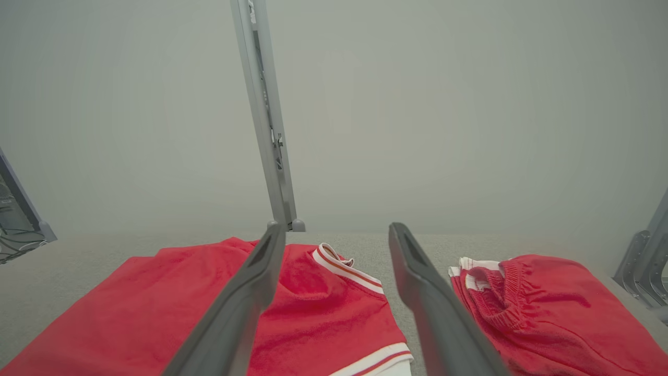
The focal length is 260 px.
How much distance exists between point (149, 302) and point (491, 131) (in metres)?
0.710

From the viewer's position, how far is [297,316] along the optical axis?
0.260 m

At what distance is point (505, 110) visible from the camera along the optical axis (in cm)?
57.9

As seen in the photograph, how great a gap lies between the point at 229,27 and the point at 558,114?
2.540 ft

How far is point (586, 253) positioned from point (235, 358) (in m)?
0.950

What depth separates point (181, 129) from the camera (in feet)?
2.350

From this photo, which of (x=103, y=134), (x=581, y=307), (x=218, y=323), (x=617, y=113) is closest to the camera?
(x=218, y=323)

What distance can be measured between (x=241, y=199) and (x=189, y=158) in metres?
0.190

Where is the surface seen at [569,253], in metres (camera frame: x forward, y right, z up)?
(0.401, 0.380, -0.104)

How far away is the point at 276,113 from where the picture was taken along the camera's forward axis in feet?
2.213

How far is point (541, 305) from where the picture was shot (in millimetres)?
253

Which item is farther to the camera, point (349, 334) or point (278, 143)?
point (278, 143)

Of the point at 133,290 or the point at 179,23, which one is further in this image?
the point at 179,23

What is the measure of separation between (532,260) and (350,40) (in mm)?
538

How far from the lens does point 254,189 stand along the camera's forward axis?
76.0cm

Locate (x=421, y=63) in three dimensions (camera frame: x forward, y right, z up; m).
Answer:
(0.573, 0.200, 0.277)

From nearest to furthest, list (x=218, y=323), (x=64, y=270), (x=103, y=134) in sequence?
(x=218, y=323), (x=64, y=270), (x=103, y=134)

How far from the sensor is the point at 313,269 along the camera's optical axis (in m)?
0.282

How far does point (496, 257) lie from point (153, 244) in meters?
0.587

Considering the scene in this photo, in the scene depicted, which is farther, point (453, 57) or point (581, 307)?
point (453, 57)

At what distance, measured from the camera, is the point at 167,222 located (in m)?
0.861

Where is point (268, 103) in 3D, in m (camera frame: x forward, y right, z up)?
(0.669, -0.164, 0.217)

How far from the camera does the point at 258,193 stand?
765 millimetres
